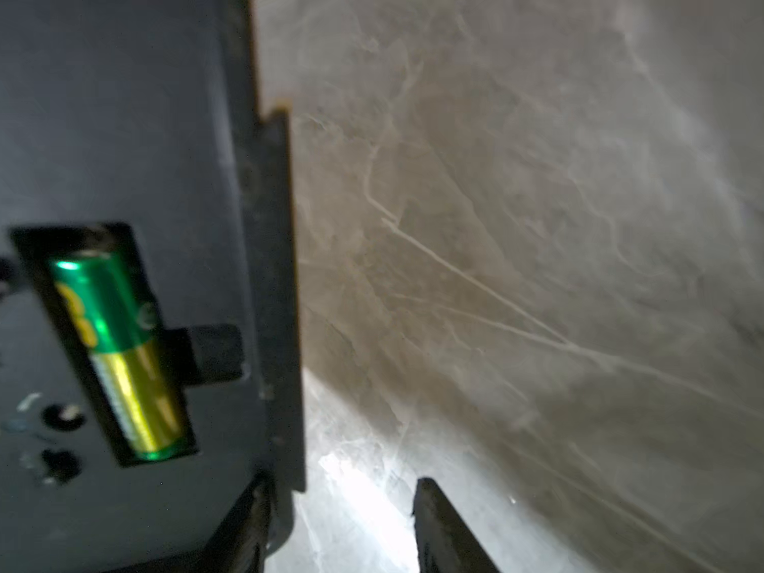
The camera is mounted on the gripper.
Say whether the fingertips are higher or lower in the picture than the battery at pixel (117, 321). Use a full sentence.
The fingertips are lower in the picture.
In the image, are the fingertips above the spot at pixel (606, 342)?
No.
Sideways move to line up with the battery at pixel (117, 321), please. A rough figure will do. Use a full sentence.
Laterally, the battery at pixel (117, 321) lies away from the gripper tips by 4 cm left.
